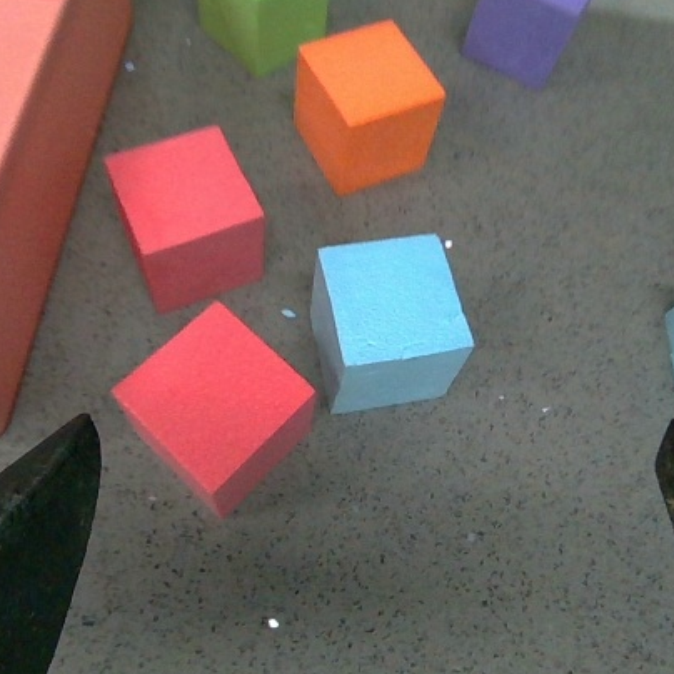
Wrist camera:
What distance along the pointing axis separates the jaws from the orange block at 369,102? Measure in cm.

27.9

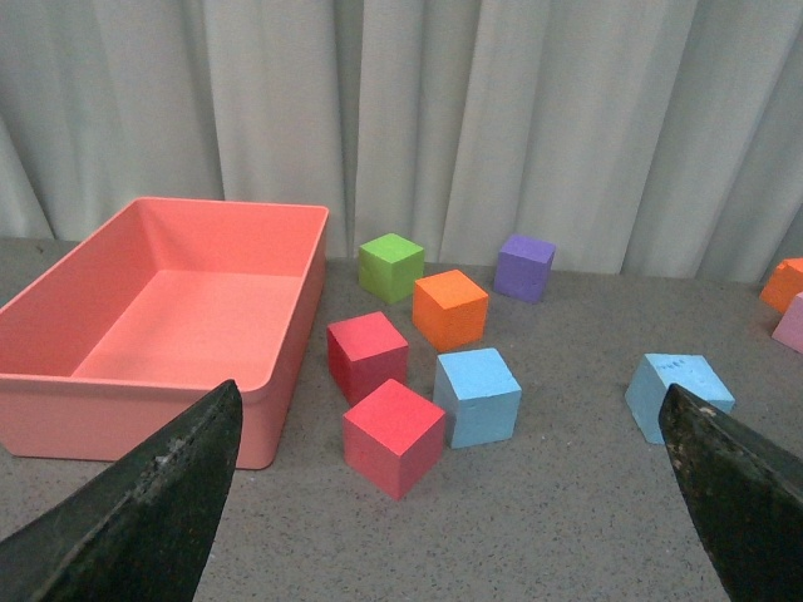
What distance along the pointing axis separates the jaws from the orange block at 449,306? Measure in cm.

38.2

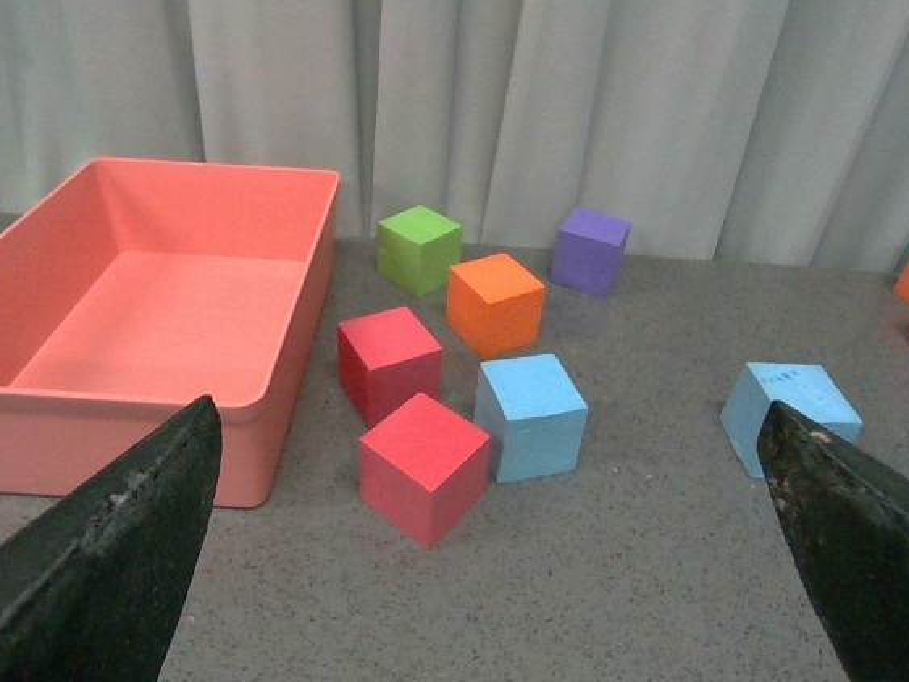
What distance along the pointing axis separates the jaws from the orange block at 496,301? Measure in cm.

38.2

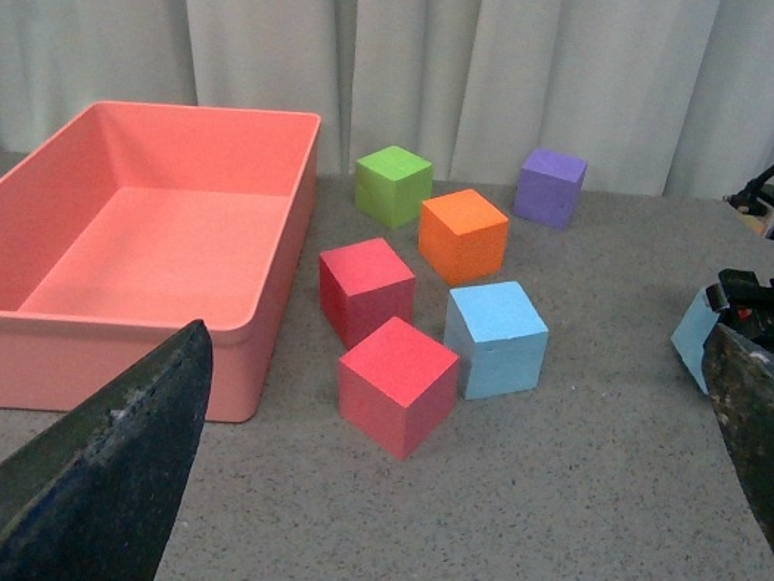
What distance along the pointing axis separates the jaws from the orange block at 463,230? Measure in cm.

38.3

